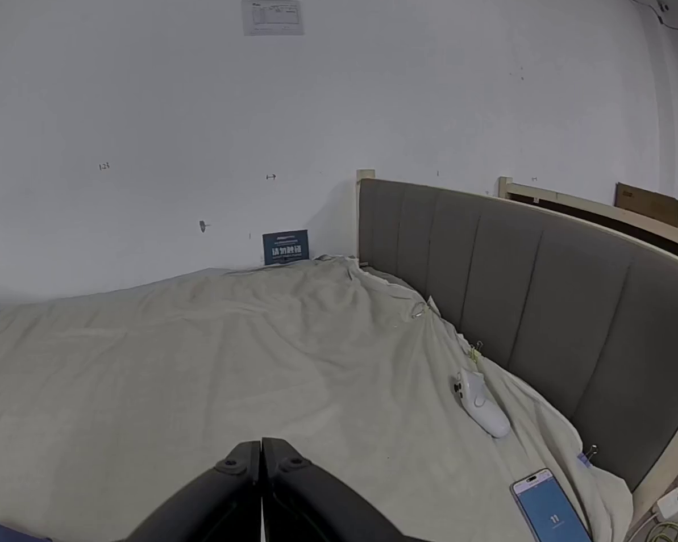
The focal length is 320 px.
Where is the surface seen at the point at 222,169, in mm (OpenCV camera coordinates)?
(-403, -374, 1077)

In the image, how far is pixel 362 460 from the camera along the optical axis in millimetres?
392

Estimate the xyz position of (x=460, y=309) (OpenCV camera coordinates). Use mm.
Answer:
(264, 78, 673)

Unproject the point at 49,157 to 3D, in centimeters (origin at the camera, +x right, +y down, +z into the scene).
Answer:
(-101.7, -46.0, 80.3)

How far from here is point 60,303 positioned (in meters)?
0.856

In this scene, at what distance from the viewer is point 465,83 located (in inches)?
51.57

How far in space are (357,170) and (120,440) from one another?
3.674 feet

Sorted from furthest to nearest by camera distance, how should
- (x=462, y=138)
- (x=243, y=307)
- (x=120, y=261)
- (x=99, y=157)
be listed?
(x=462, y=138) → (x=120, y=261) → (x=99, y=157) → (x=243, y=307)

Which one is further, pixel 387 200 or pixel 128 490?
pixel 387 200

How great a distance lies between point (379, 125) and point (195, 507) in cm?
136.1

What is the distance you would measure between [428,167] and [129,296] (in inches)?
50.98

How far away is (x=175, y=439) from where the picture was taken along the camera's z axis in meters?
0.394

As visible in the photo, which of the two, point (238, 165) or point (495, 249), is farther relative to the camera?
point (238, 165)

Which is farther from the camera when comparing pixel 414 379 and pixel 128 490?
pixel 414 379

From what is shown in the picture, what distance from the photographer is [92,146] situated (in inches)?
34.17

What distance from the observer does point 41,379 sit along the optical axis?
0.451 metres

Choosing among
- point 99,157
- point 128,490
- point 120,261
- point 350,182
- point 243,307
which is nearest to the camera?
point 128,490

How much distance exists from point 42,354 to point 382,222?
103.0 cm

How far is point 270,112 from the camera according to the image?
1079 mm

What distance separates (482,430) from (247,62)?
1254 millimetres

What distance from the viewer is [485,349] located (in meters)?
0.596

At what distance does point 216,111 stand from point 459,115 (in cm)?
104.7

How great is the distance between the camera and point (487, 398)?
0.466 meters
